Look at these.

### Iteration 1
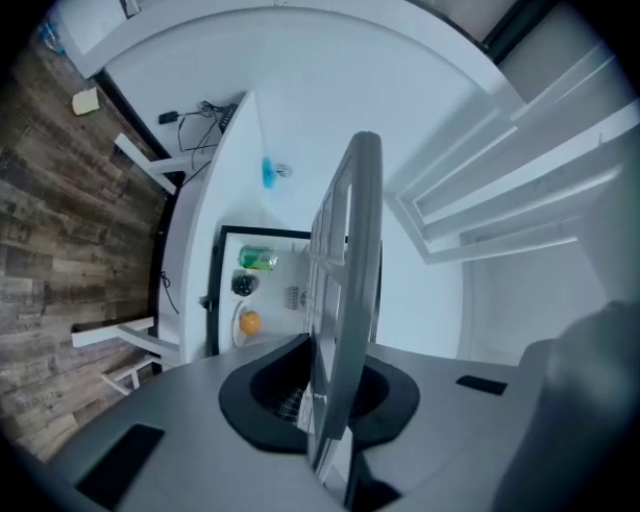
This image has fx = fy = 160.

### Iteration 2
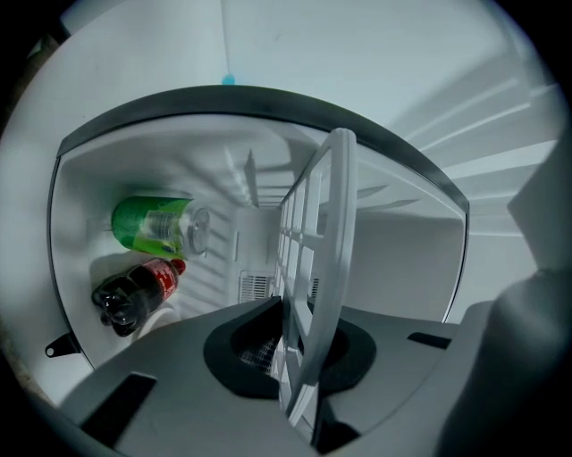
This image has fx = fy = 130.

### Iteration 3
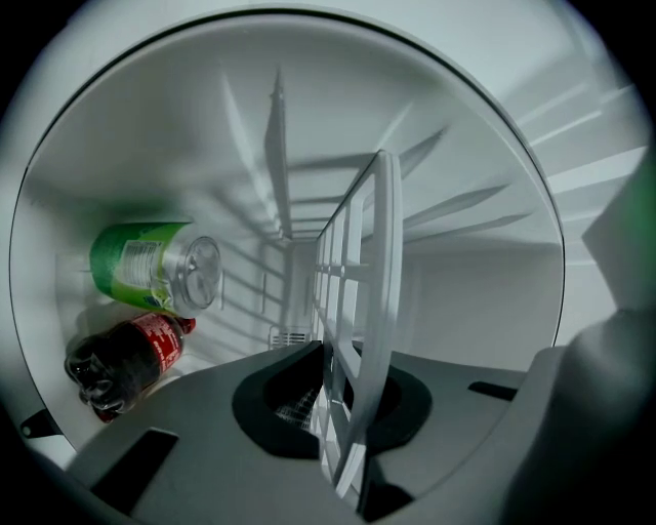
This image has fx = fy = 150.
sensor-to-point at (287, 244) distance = 21.5 cm.
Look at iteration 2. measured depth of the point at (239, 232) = 25.1 cm.
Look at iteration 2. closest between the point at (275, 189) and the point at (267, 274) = The point at (275, 189).
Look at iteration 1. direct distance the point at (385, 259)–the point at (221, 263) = 96.8 cm.
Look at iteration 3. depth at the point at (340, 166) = 6.5 cm.
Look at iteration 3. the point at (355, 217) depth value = 8.2 cm.
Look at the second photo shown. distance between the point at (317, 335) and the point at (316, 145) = 9.3 cm.
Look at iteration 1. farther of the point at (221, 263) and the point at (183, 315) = The point at (221, 263).
